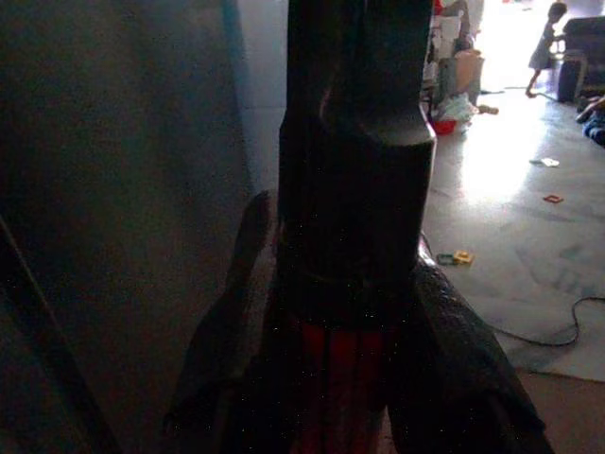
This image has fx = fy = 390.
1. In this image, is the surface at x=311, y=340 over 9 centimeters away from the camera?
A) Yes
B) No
B
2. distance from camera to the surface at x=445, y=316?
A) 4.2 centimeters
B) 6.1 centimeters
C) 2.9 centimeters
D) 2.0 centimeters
B
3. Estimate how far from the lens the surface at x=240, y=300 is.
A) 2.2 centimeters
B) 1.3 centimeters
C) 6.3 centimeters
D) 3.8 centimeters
C
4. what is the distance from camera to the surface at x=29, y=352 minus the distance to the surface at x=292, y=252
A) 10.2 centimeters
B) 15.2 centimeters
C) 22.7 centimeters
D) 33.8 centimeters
D
